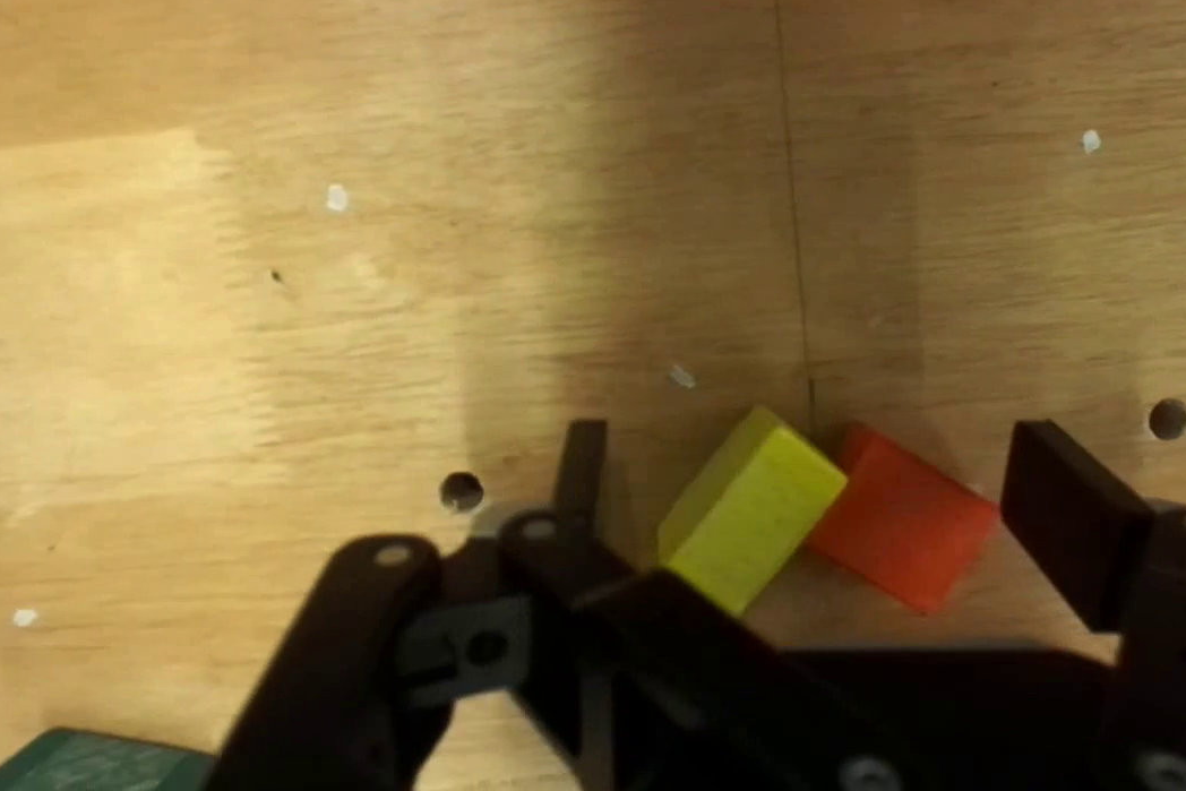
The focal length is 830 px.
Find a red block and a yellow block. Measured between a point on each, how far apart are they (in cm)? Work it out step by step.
Red block: pixel (905, 525), depth ≈ 17.0 cm
Yellow block: pixel (754, 517), depth ≈ 15.7 cm
Gap in the image plane ≈ 3.3 cm
Depth gap = 17.0 − 15.7 = 1.3 cm
Total distance = √(gap in the image plane² + depth gap²) = √(3.3² + 1.3²) = 3.5 cm
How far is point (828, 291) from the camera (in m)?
0.182
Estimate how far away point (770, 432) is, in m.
0.156
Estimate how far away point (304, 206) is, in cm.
17.7
